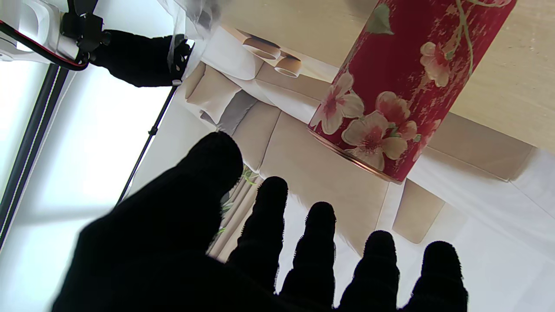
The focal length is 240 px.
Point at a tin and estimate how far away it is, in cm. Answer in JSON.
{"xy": [403, 82], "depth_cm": 17.3}
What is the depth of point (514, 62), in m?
0.23
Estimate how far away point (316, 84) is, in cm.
68.6
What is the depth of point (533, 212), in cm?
46.1
